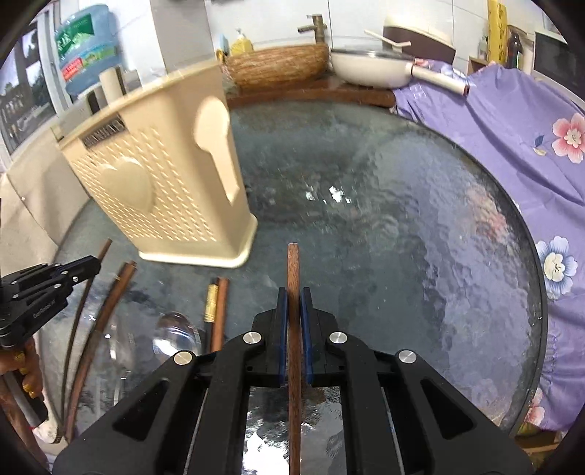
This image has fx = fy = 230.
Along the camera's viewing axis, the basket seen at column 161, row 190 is 5 in out.
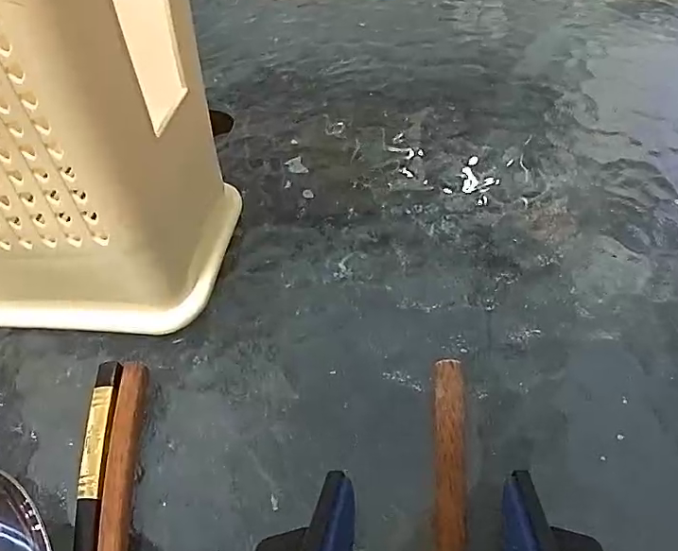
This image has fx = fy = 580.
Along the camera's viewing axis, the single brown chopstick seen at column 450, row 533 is 5 in out.
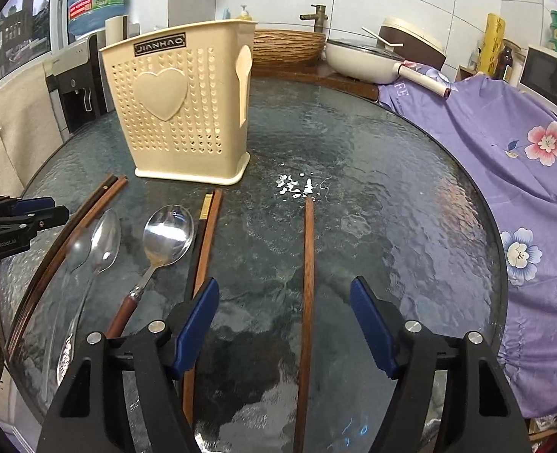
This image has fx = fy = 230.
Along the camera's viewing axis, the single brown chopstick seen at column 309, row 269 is 7 in out.
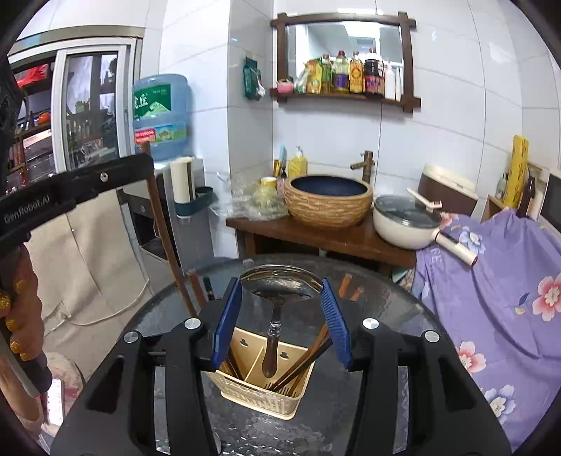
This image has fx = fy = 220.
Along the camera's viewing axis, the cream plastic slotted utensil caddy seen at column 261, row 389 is 7 in out.
